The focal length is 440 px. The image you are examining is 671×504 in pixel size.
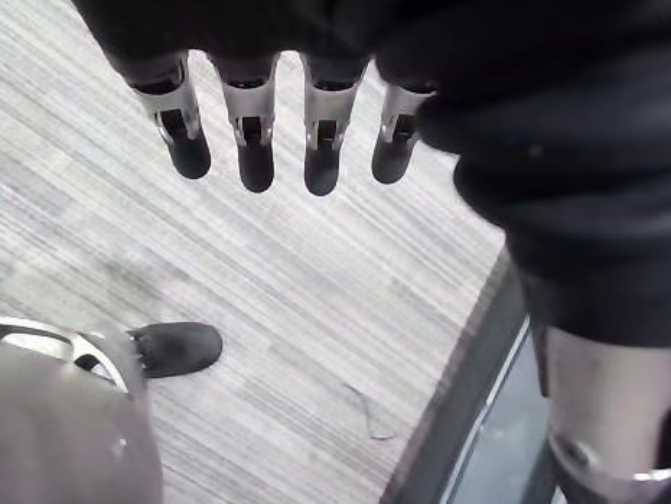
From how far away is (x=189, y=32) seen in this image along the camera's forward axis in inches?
3.52

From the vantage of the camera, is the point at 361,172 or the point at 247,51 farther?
the point at 361,172

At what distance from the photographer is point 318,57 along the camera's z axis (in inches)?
4.35

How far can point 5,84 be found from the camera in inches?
21.33

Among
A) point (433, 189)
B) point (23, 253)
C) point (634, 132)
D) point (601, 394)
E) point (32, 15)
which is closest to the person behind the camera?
point (634, 132)

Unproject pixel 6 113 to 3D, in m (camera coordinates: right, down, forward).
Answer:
(-0.410, -0.172, 0.535)

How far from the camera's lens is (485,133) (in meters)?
0.064

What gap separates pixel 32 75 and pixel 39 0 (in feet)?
0.349

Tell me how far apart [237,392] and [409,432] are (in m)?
0.265

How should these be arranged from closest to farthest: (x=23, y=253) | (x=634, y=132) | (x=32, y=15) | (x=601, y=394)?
(x=634, y=132) < (x=601, y=394) < (x=23, y=253) < (x=32, y=15)

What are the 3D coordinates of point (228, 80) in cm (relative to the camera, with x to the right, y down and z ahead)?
(-3.2, -5.0, 13.2)

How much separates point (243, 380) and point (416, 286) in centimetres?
30.7

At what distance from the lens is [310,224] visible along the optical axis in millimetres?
658

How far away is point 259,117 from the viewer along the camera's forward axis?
154 millimetres

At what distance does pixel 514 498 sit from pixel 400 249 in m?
0.373

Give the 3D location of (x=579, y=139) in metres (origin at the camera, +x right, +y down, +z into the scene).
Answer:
(0.030, -0.014, 0.058)

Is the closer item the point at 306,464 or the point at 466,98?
the point at 466,98

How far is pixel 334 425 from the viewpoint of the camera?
60.1 centimetres

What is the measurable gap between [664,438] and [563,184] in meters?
0.052

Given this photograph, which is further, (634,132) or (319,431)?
(319,431)

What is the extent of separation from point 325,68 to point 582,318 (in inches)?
3.51

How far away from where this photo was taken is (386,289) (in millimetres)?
681

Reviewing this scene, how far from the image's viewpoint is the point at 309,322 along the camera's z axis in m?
0.624
